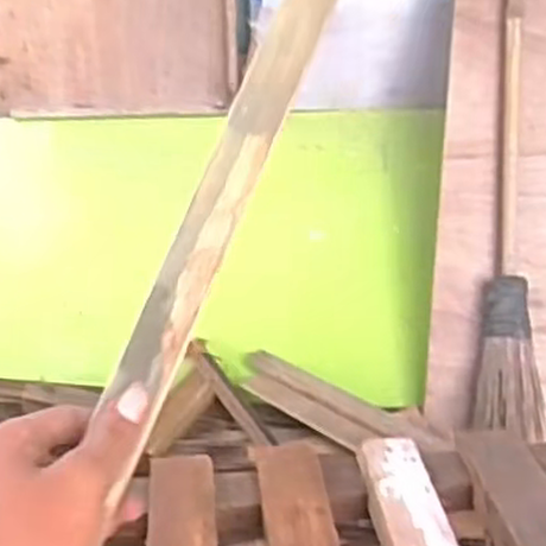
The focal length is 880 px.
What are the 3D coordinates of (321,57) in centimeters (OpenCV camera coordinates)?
(9.3, -41.8, 171.6)

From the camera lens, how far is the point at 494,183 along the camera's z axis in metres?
1.503

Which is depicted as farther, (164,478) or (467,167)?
(467,167)

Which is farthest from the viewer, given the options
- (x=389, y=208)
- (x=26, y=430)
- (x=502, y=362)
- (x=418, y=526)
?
(x=389, y=208)

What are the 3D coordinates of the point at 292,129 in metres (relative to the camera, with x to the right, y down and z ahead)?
(0.037, -0.274, 1.689)

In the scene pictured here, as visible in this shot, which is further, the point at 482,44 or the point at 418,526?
the point at 482,44

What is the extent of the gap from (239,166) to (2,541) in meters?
0.214

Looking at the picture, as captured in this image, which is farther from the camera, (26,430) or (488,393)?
(488,393)

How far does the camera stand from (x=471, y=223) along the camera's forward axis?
1488 mm

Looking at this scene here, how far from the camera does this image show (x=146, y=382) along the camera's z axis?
1.387ft

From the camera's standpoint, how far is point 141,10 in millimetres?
1693

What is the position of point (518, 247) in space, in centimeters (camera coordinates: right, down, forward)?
(41.7, -4.3, 152.3)

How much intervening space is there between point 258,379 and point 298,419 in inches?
5.41

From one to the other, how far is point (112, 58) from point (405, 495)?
3.968 feet

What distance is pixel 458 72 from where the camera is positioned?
1.528 meters

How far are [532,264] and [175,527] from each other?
37.27 inches

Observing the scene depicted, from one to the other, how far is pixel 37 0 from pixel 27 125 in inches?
9.57

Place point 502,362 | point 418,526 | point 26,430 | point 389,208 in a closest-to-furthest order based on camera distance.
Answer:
point 26,430 < point 418,526 < point 502,362 < point 389,208

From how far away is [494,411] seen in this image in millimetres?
1423

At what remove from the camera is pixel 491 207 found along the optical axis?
1494 millimetres

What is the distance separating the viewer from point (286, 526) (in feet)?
2.511

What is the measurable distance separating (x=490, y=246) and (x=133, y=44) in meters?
0.789

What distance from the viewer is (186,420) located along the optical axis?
1.449 meters
